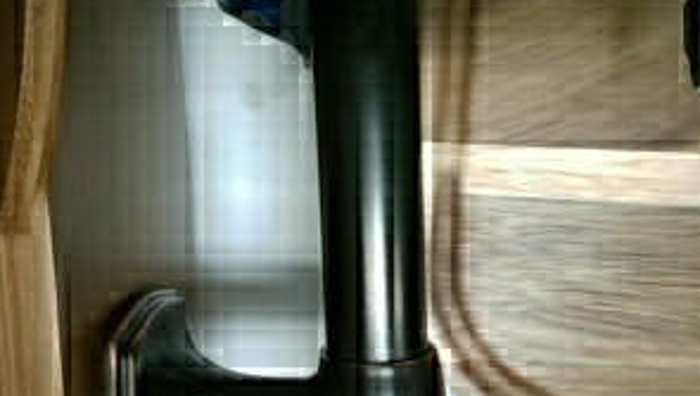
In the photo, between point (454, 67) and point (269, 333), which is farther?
point (269, 333)

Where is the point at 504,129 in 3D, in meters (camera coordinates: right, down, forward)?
(0.044, -0.019, 0.207)

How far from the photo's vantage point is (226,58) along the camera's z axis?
0.722ft

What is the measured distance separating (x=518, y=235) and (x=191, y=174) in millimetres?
99

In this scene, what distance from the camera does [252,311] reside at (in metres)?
0.226

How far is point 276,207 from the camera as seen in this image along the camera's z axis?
0.224m

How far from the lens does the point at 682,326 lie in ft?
0.693

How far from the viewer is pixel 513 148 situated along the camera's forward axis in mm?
207

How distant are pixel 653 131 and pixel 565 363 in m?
0.071

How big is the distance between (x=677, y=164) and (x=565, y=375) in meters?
0.068

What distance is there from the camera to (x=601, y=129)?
207 millimetres

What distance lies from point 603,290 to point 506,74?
2.68 inches

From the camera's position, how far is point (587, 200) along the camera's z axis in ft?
0.684

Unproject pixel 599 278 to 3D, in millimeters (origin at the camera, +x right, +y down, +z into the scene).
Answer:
(72, 23, 210)

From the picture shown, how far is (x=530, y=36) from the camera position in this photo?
0.205 m

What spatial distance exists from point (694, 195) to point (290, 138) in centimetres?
11.8

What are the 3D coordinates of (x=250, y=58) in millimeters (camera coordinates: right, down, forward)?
(-30, -42, 220)

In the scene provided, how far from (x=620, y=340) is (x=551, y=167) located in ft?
0.179

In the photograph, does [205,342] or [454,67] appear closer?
[454,67]

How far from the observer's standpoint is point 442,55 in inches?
8.09
